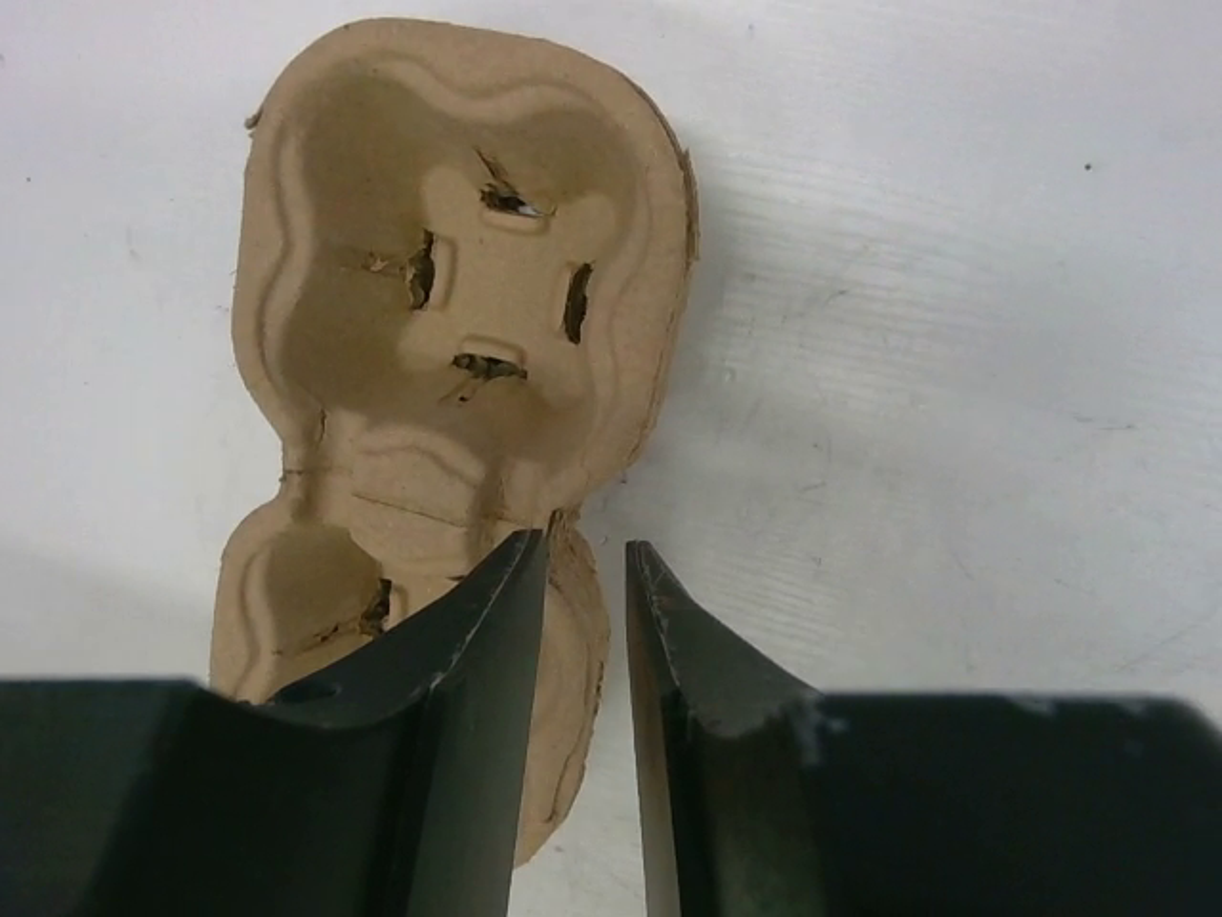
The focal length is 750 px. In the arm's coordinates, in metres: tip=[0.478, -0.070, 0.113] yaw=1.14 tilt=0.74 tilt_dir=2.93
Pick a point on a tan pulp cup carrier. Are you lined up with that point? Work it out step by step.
Tan pulp cup carrier: pixel (468, 249)
Going straight down, the gripper lands at: (652, 471)
Offset right in the picture ≈ -0.047 m
Offset up in the picture ≈ 0.066 m
Picture right, in the arm's axes = (cos(yaw), sin(yaw)) = (cos(1.14), sin(1.14)) = (0.418, 0.909)
Picture up, in the arm's axes = (-sin(yaw), cos(yaw)) = (-0.909, 0.418)
Move = offset right × picture right + offset up × picture up = -0.047 × (0.418, 0.909) + 0.066 × (-0.909, 0.418) = (-0.080, -0.015) m
Goal = tip + move = (0.478, -0.070) + (-0.080, -0.015) = (0.398, -0.085) m
Length of the move = √((-0.080)² + (-0.015)²) = 0.081 m
Lined up (within 0.02 m)? 0.081 ≥ 0.02, so no
